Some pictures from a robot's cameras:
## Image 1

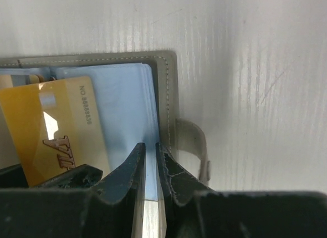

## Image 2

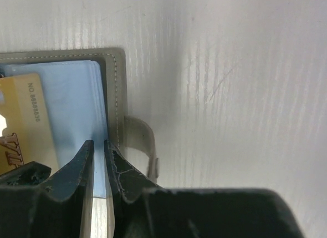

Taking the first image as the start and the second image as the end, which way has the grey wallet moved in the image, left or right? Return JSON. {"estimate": "left"}
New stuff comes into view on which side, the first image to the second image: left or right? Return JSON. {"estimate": "right"}
